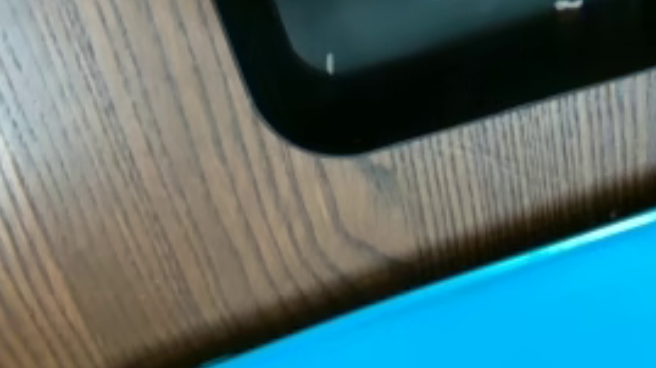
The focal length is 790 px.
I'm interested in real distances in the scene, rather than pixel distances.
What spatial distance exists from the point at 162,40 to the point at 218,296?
0.093m

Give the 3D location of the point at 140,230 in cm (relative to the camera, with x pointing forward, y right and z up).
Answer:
(27.1, -6.4, -1.6)

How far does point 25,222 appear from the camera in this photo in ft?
0.882

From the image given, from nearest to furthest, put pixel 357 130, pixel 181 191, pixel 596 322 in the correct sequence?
pixel 357 130 < pixel 181 191 < pixel 596 322

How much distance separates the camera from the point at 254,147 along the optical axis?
0.851 feet

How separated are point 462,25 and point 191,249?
0.118 m

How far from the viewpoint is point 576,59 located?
0.231 meters

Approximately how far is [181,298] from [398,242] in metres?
0.080

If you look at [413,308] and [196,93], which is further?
[413,308]

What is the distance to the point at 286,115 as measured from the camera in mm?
229

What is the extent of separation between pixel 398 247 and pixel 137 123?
9.7 cm

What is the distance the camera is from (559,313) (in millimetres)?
287

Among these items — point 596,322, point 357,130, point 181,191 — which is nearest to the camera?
point 357,130

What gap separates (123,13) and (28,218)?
0.080 meters

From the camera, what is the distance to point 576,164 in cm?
26.4

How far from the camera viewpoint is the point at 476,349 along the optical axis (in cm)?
29.3

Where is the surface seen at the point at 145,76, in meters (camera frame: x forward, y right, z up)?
(0.249, -0.057, 0.033)

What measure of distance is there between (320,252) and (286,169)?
34mm

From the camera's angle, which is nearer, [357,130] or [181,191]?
[357,130]

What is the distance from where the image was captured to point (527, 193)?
0.268 metres

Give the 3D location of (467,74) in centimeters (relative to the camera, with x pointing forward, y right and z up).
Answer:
(23.9, 4.1, 3.3)

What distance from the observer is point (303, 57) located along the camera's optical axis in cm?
24.1

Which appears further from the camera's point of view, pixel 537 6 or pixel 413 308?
pixel 413 308
